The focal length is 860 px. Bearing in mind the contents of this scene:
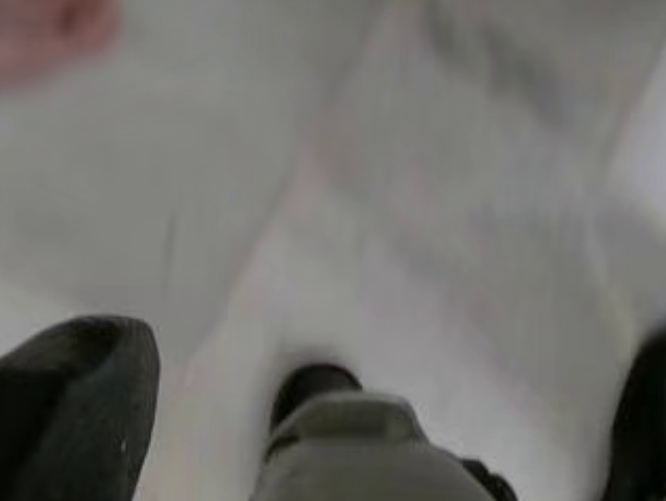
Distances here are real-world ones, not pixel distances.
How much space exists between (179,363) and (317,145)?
185 mm

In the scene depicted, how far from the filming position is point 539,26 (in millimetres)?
612

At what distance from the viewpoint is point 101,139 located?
61.7 cm

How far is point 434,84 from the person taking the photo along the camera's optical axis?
0.61 metres

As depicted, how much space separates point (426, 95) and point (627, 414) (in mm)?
274

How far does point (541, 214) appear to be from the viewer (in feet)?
2.01

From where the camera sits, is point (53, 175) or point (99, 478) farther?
point (53, 175)

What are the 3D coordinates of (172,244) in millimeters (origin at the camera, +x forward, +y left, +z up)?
(616, 114, 4)

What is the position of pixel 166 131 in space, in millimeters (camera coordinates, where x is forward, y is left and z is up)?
(616, 118, 85)

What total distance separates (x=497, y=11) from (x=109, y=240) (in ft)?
1.05

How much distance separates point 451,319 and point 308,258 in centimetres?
11.2

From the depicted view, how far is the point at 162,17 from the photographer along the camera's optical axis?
61.5cm

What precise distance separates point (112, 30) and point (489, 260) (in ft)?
1.03

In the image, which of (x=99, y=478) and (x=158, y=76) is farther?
(x=158, y=76)

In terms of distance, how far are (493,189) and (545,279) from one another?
7.6cm

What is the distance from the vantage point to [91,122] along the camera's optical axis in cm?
61.7

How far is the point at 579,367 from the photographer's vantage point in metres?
0.61

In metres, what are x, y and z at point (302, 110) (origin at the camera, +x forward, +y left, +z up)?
(0.615, 0.021, 0.100)

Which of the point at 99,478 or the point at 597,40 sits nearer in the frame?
the point at 99,478

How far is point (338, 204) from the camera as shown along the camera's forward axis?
0.61 metres

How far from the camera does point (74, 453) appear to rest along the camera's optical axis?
0.08m
